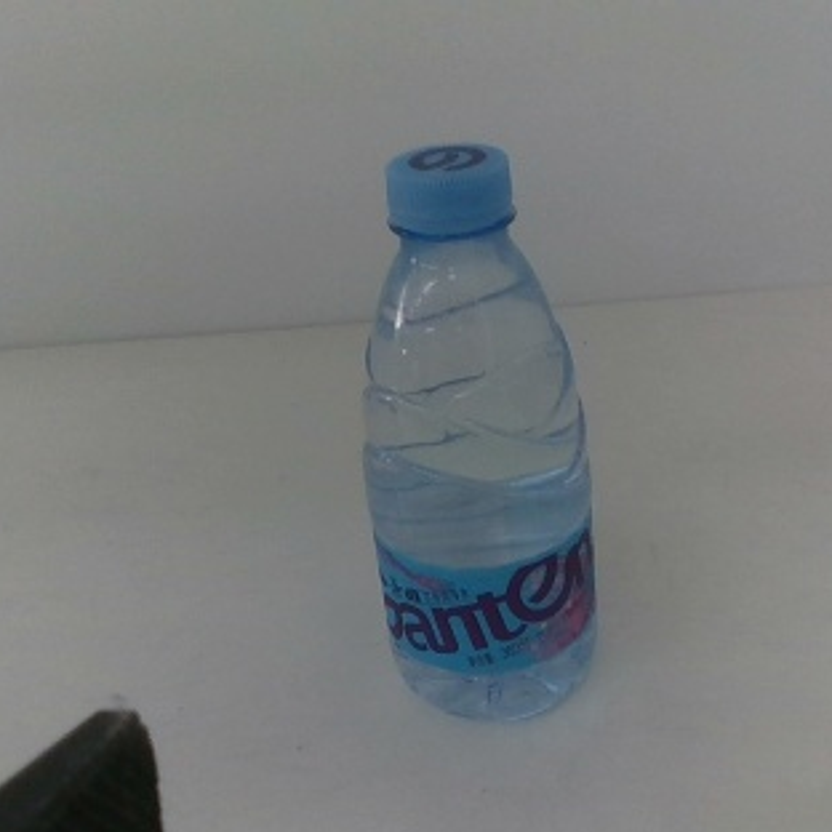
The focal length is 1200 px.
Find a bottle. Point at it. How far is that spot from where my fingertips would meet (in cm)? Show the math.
Where the fingertips would meet: at (519, 811), depth ≈ 11.9 cm
Bottle: at (476, 417), depth ≈ 31.6 cm
Forward = object depth - fingertip depth = 31.6 - 11.9 = 19.7 cm
Right of the fingertips ≈ 0.1 cm
Down from the fingertips ≈ -5.0 cm
Distance = √(forward² + right² + down²) = √(19.7² + 0.1² + (-5.0)²) = 20.3 cm
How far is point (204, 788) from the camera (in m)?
0.35
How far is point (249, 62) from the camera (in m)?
0.57
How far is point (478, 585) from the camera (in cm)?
33.4
